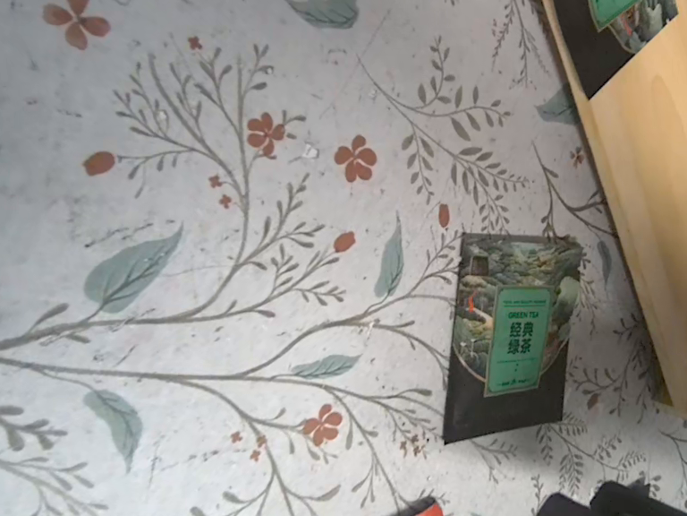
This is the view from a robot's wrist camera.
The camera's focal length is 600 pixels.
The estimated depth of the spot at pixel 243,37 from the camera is 206 mm.
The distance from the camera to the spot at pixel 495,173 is 270 mm.
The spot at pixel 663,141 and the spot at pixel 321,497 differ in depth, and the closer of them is the spot at pixel 321,497.
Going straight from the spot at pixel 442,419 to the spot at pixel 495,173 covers 109 mm.
